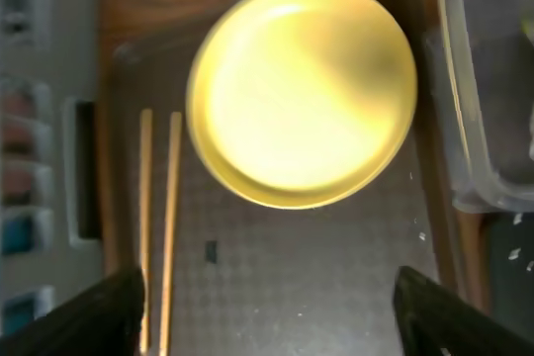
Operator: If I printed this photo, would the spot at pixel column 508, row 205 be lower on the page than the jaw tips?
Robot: No.
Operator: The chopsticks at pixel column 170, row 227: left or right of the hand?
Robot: Left.
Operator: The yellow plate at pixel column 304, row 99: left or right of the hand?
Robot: Right.
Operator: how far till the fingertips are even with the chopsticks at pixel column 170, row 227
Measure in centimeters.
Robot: 18.6 centimeters.
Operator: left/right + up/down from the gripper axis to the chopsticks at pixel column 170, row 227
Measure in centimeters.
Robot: Left by 9.2 centimeters; down by 10.1 centimeters.
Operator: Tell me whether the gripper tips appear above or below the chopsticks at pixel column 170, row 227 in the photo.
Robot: Below.
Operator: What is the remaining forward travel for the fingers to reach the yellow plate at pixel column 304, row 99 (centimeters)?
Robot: 20.5 centimeters.
